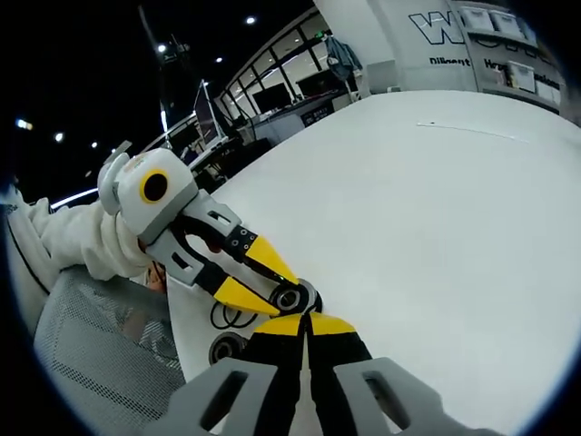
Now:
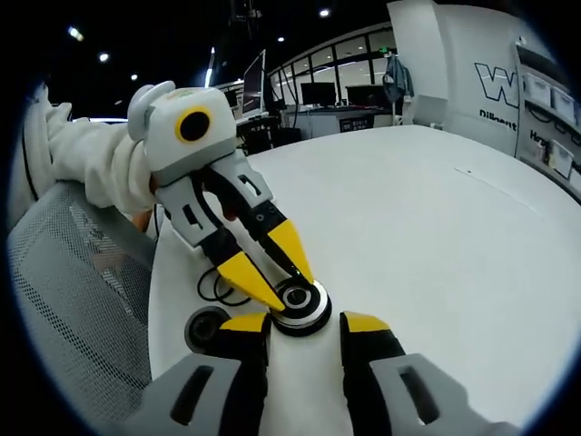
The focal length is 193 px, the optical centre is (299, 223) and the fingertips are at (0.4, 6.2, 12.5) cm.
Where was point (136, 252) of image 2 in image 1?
[151, 308]
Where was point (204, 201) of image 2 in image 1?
[187, 244]
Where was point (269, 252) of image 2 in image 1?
[255, 269]
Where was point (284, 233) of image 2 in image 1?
[259, 249]
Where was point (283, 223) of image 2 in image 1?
[256, 241]
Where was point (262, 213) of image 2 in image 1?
[236, 238]
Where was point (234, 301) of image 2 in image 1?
[243, 321]
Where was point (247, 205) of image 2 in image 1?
[222, 236]
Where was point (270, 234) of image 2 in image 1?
[247, 254]
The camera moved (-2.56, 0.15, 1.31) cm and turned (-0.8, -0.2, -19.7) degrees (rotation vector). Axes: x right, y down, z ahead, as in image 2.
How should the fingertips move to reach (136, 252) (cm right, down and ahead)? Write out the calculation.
In image 1: (151, 308)
Lens distortion: too large to triangulate
Depth by eye ≈ 20.7 cm
Right of the camera ≈ -24.1 cm
Down from the camera ≈ 4.4 cm
From the fingertips = (right, down, depth) - fingertips = (-24.1, 4.4, 20.7) - (0.4, 6.2, 12.5) = (-24.5, -1.8, 8.2) cm
Would closing now pinch that exact spot? no
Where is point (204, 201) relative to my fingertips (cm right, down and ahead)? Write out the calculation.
In image 1: (187, 244)
Lens distortion: too large to triangulate
Depth by eye ≈ 13.6 cm
Right of the camera ≈ -7.3 cm
Down from the camera ≈ -1.7 cm
From the fingertips = (right, down, depth) - fingertips = (-7.3, -1.7, 13.6) - (0.4, 6.2, 12.5) = (-7.7, -7.9, 1.1) cm
Would closing now pinch that exact spot? no
